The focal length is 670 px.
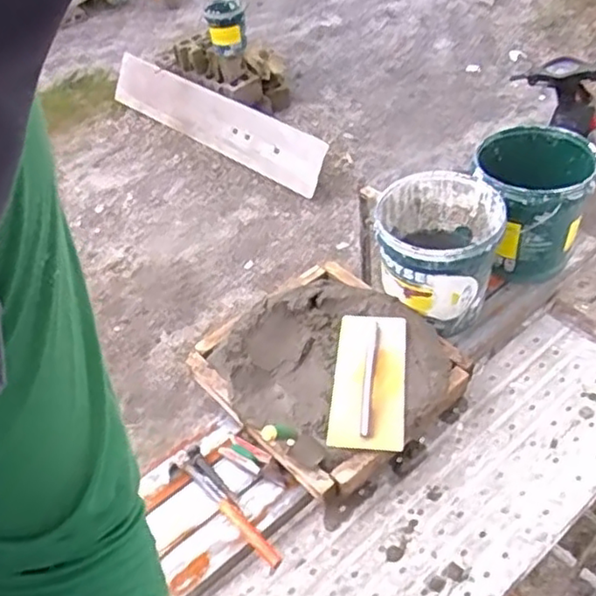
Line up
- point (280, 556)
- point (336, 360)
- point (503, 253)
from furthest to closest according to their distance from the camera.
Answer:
point (503, 253) > point (336, 360) > point (280, 556)

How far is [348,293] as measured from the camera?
1.72 metres

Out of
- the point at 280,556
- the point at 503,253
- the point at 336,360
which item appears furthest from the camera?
the point at 503,253

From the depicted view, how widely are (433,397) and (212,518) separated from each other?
0.55 metres

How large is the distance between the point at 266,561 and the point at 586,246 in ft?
4.01

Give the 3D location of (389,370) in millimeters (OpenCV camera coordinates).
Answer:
(203, 160, 1495)

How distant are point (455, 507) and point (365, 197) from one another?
1160mm

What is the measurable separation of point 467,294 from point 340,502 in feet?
1.87

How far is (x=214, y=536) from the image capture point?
1.40 meters

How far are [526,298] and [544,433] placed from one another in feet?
1.22

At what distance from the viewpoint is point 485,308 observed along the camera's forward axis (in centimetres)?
175.8

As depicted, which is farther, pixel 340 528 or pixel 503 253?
pixel 503 253

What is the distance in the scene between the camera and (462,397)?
162.3cm

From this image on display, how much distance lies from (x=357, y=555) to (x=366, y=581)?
5.6 centimetres

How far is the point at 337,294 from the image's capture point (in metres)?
1.69

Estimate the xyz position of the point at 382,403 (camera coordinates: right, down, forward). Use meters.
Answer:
(0.183, 0.229, 1.460)

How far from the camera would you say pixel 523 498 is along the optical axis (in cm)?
147.3

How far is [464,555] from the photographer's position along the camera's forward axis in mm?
1393

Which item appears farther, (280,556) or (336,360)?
(336,360)

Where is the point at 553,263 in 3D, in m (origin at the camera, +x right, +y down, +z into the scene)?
(0.661, -0.089, 1.739)

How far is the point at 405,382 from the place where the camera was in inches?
57.97

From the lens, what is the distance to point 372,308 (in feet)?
5.33

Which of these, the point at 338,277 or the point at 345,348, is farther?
the point at 338,277
